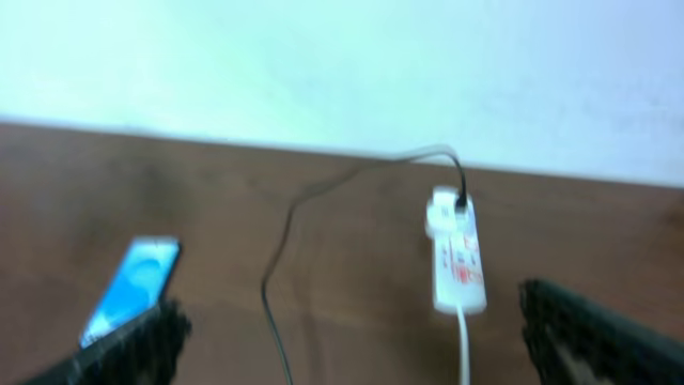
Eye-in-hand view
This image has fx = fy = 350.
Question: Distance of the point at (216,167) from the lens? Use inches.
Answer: It's roughly 26 inches from the lens.

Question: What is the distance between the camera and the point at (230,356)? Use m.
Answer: 0.41 metres, roughly.

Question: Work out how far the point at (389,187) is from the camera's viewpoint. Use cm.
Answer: About 63 centimetres from the camera.

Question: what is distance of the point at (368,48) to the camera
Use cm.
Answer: The depth is 55 centimetres.

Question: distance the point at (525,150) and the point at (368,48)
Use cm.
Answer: Best guess: 34 centimetres.

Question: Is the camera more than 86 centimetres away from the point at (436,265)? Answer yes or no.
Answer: no

